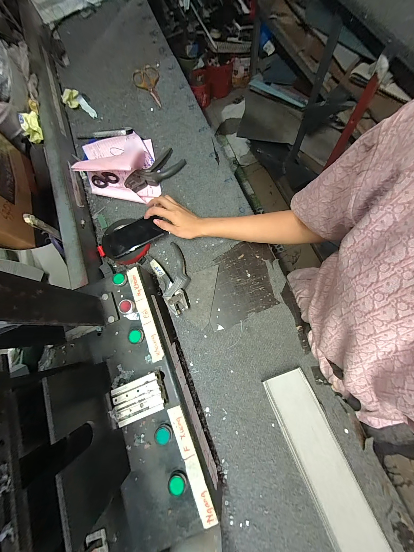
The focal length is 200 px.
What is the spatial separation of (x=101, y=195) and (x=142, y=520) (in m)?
0.677

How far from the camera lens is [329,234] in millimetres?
329

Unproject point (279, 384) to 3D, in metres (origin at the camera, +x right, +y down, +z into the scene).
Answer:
(0.141, 0.212, 0.386)

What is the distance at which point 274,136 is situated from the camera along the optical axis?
1.137 m

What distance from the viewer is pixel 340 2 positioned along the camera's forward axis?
563 mm

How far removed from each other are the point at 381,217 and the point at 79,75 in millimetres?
1000

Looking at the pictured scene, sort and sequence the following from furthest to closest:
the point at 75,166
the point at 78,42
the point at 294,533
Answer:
1. the point at 78,42
2. the point at 75,166
3. the point at 294,533

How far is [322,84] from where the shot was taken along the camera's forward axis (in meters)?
0.777

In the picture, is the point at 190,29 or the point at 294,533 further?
the point at 190,29

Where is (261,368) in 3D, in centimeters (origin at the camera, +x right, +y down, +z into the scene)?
(11.7, 19.8, 42.1)

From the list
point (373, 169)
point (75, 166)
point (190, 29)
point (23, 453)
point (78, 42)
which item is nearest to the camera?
point (373, 169)

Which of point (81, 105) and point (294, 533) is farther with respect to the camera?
point (81, 105)

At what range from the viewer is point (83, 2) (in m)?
0.700

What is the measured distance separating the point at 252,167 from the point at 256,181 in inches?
4.54

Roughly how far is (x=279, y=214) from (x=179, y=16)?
1808mm

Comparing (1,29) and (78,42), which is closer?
(1,29)

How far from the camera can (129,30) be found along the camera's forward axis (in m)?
0.698

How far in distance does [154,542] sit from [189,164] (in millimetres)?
774

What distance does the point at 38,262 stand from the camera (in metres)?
0.448

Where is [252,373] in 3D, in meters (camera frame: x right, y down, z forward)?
(0.097, 0.208, 0.420)

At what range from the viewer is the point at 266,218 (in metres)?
0.438

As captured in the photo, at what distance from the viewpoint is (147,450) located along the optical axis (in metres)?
0.331

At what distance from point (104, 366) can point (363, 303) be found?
41.6cm
